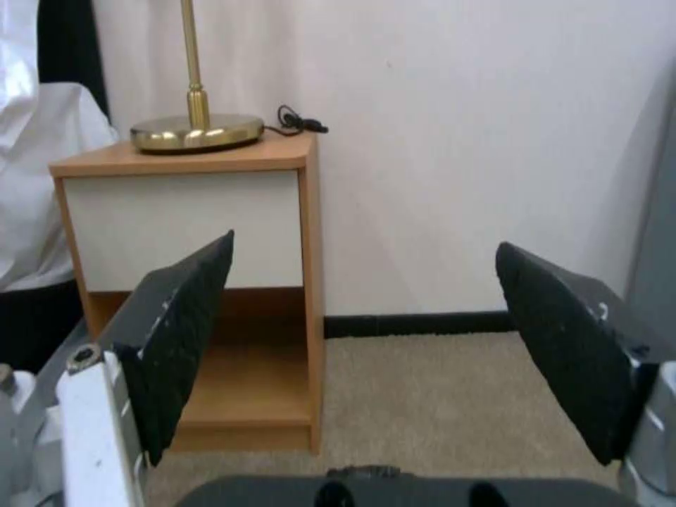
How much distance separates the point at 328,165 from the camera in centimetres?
85.5

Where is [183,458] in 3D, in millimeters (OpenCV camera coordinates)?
(-306, 307, 671)

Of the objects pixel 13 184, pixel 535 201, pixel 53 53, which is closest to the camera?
pixel 13 184

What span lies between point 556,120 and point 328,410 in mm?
748

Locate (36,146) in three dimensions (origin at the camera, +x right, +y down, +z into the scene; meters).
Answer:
(-0.518, -0.133, 0.582)

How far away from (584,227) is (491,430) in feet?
1.62

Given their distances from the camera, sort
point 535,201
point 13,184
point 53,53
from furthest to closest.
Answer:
point 535,201, point 53,53, point 13,184

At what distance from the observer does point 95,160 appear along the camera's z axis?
1.716ft

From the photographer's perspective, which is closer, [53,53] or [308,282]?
[308,282]

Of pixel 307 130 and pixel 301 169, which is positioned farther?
pixel 307 130

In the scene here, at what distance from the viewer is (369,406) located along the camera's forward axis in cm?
77.9

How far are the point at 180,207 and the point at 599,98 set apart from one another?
0.94 m

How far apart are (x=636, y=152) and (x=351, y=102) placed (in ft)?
2.34

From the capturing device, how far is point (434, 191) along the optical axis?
0.87 m

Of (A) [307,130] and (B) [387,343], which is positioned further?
(B) [387,343]

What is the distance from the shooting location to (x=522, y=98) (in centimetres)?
81.5

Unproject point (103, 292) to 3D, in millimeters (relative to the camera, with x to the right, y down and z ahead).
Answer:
(-408, 54, 591)

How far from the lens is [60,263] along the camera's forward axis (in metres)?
0.59

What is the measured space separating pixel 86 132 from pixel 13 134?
0.19 meters

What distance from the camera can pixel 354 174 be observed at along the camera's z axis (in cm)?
86.0

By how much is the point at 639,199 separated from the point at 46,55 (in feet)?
4.59

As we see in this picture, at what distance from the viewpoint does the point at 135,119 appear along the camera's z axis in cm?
82.4

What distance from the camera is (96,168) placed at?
0.51 meters
